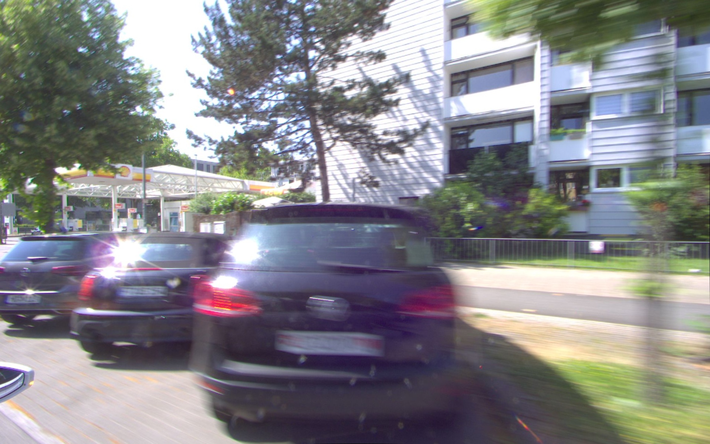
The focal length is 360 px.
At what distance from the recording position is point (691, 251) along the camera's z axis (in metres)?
11.8

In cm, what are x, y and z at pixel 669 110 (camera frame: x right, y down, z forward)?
(225, -81, 260)

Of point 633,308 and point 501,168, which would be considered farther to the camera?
point 501,168

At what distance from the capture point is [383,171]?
64.5ft

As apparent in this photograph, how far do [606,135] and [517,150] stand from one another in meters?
3.03

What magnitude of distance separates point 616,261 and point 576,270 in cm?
245

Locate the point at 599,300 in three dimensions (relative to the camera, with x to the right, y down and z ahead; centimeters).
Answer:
(452, 127, 672)

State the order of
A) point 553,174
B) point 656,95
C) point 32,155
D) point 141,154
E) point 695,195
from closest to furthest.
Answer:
1. point 656,95
2. point 32,155
3. point 141,154
4. point 695,195
5. point 553,174

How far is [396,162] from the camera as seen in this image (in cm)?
1920

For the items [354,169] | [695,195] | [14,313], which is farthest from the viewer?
[354,169]

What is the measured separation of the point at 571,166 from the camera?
14.0m

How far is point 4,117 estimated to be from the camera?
764 centimetres

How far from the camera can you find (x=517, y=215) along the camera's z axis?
1320cm

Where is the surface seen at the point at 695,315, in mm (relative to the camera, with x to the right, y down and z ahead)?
(5293, 1300, 5646)

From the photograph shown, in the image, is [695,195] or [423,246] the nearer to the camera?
[423,246]

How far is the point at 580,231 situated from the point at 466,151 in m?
5.95

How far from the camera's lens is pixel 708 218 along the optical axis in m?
11.2

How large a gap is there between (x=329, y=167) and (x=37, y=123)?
15146mm

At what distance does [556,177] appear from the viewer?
15.2m

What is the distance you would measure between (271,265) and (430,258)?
119 centimetres

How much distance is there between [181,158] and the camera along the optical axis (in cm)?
5635

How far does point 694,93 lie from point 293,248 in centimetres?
311

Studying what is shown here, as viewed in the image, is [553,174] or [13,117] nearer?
[13,117]
